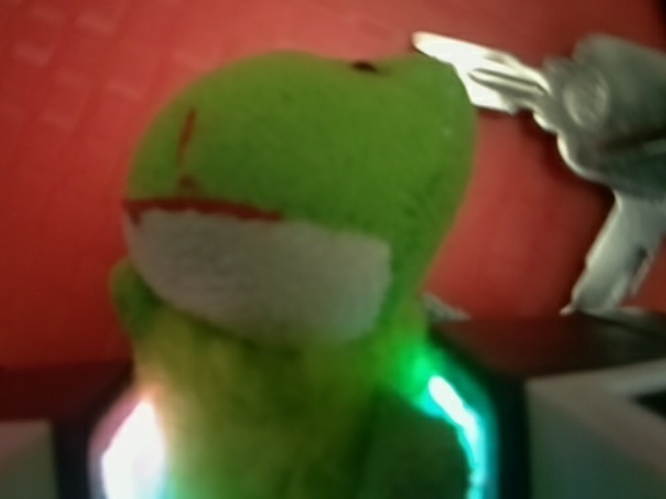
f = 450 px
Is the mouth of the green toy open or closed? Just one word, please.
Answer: Closed
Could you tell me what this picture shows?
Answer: A green plush toy with a pale mouth area is seen close up between the gripper's lit fingers, with some metal keys lying on a red surface behind it.
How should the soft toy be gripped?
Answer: Squeeze it gently around the body, since it is soft and will give under pressure.
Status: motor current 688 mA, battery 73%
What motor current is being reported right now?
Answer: 688 mA
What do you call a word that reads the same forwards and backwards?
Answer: It is called a palindrome.
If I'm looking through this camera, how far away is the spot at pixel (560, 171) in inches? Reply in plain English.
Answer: 3 inches, roughly.
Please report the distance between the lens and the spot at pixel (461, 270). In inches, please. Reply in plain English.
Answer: The camera is 3 inches from the spot at pixel (461, 270).
